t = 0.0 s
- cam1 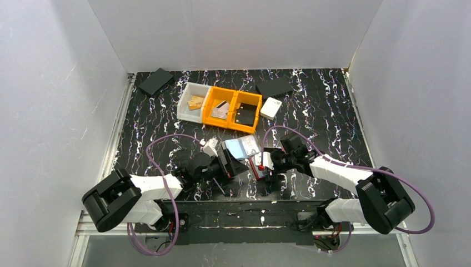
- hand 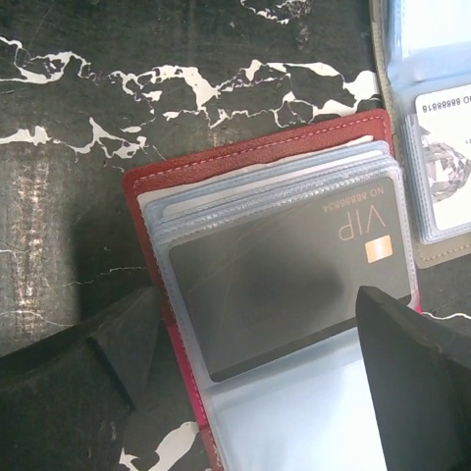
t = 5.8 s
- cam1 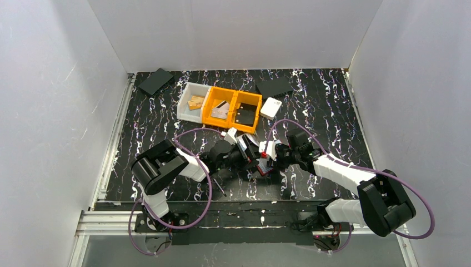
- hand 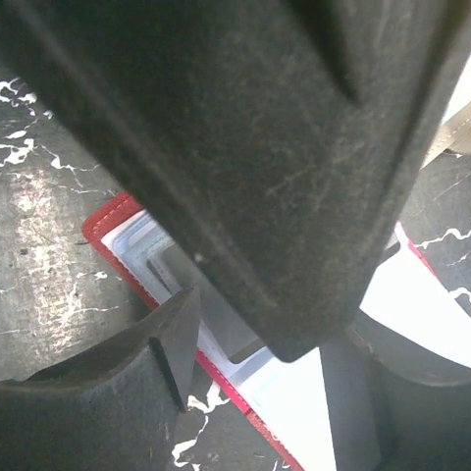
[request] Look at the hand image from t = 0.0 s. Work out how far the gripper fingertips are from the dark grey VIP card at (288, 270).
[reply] Approx. 19 millimetres.
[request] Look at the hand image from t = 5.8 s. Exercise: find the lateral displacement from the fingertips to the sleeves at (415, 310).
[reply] Right 79 millimetres.
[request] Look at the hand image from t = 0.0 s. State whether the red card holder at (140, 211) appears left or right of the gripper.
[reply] Left.
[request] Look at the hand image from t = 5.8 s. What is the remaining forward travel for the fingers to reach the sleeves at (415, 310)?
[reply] Approx. 18 millimetres.
